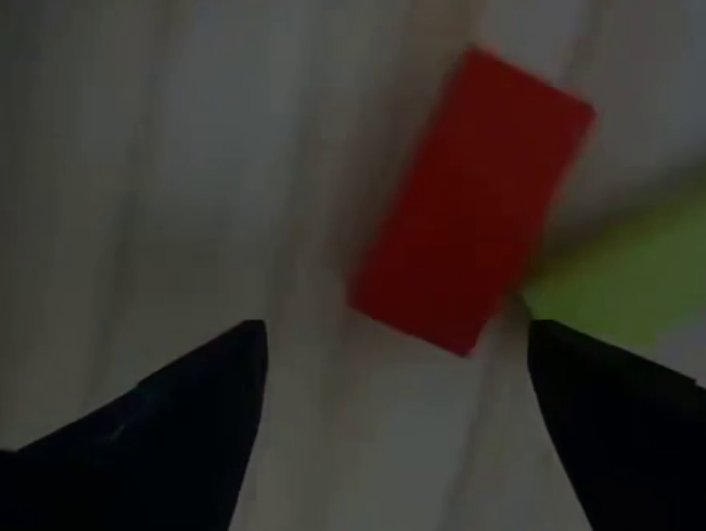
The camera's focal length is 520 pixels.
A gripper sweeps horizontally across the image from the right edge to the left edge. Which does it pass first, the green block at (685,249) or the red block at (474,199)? The green block
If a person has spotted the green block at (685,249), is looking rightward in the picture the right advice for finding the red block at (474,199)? No
